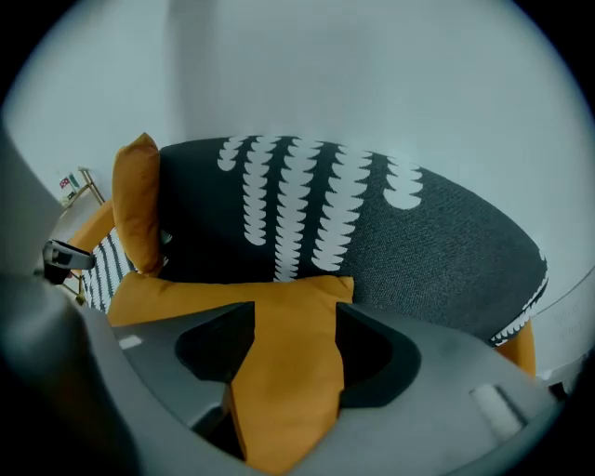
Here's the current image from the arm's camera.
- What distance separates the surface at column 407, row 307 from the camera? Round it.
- 17 cm
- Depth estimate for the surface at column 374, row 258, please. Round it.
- 17 cm
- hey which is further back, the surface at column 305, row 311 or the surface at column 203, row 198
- The surface at column 203, row 198
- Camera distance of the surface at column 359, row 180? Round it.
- 15 cm
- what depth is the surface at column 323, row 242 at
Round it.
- 20 cm
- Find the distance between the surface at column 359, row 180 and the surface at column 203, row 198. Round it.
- 29 cm
